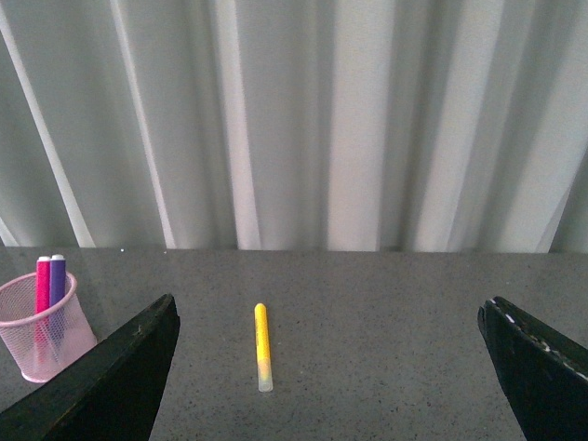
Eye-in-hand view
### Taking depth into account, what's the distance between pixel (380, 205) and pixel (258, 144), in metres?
0.222m

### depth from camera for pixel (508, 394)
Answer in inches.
3.5in

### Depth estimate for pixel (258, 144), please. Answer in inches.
22.4in

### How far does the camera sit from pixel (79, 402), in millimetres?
63mm

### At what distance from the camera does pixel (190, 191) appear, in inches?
25.1in

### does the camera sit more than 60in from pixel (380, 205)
No

